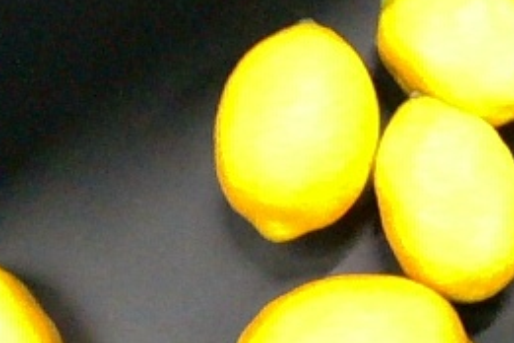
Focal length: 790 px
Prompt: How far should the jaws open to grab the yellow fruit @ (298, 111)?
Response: The yellow fruit @ (298, 111) is approximately 6.9 centimetres in width.

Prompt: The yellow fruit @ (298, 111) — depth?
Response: Along the camera's viewing axis, the yellow fruit @ (298, 111) is 29.6 centimetres out.

